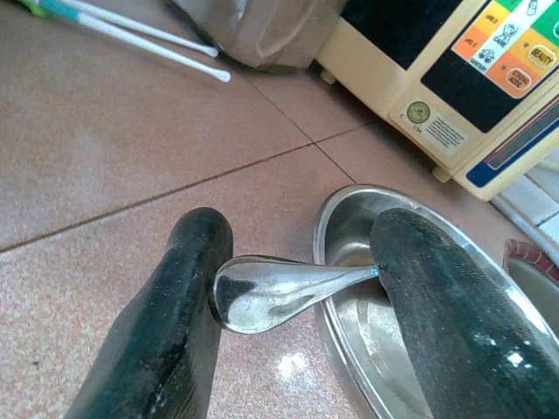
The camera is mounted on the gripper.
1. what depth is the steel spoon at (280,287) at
79 millimetres.
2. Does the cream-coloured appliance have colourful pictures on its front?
Yes, it does.
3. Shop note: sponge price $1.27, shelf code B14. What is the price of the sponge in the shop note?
$1.27
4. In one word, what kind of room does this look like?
Kitchen
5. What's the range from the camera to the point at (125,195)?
153 millimetres.
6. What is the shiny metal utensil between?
The shiny metal utensil is between the two dark gripper fingers.
